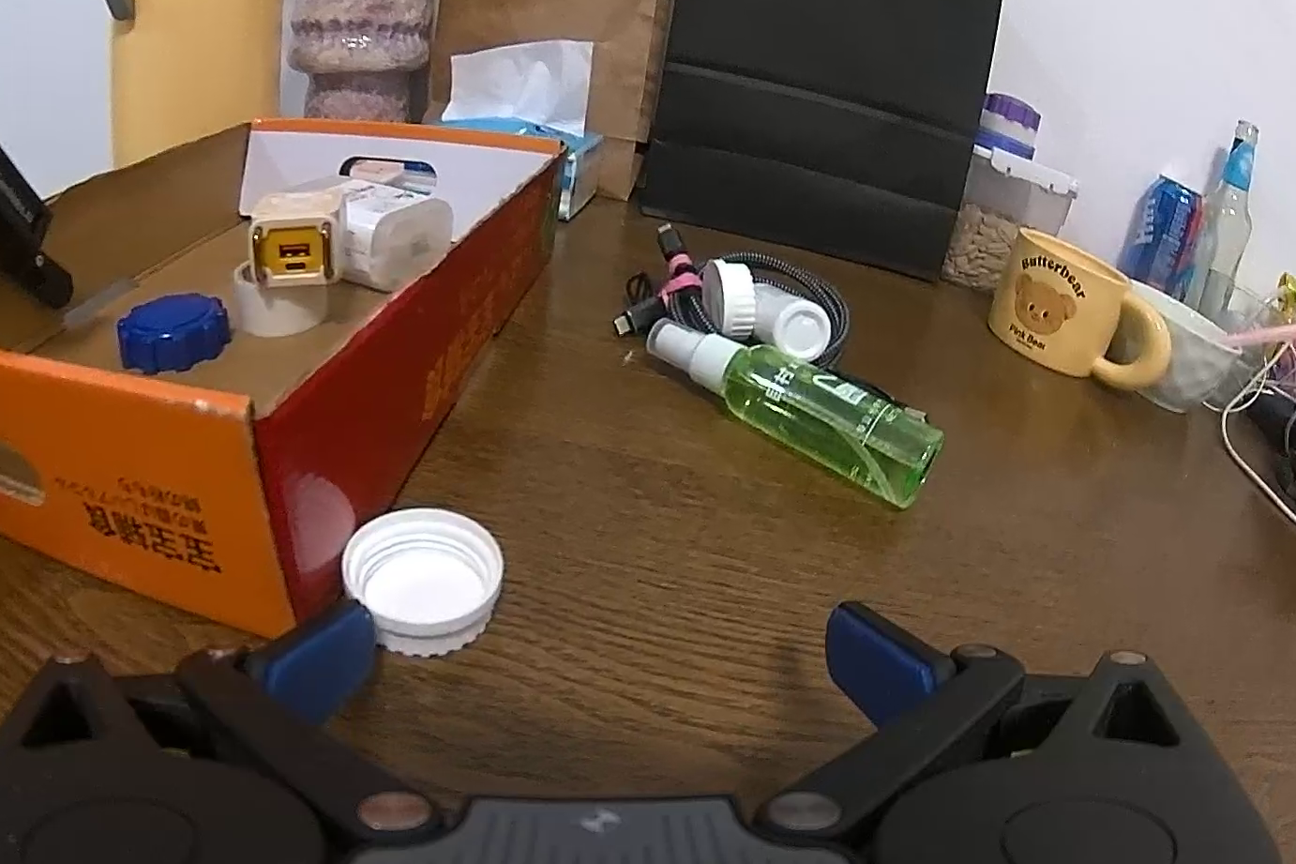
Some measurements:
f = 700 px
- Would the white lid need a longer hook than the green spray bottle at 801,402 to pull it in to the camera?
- No
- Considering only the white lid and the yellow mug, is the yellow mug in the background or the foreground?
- The background
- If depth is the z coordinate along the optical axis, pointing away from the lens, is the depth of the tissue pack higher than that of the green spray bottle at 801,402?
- Yes
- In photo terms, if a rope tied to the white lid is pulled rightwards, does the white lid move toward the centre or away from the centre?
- Toward the centre
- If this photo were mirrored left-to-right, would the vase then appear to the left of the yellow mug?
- No
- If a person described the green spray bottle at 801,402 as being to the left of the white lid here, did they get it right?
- No
